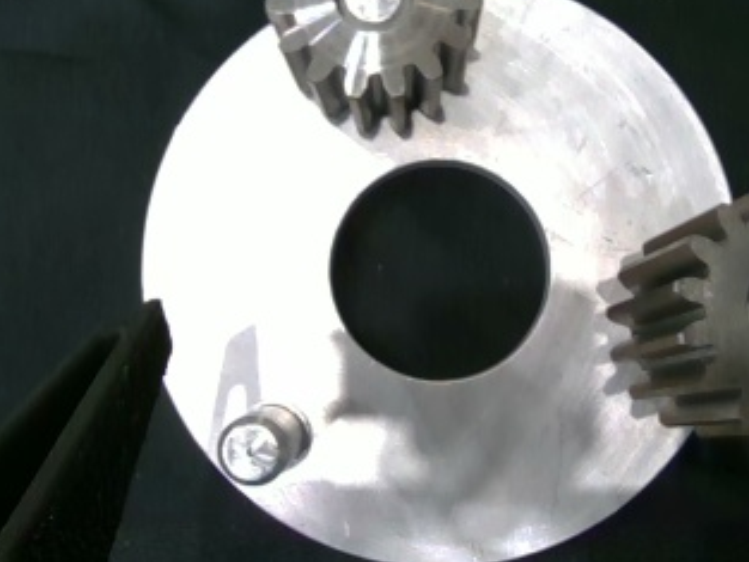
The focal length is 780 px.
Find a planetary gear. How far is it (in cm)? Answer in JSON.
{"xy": [376, 1], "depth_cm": 14.7}
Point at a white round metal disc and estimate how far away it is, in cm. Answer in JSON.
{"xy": [458, 474], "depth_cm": 17.8}
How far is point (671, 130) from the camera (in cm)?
17.4
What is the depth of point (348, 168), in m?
0.176
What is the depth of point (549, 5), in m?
0.172
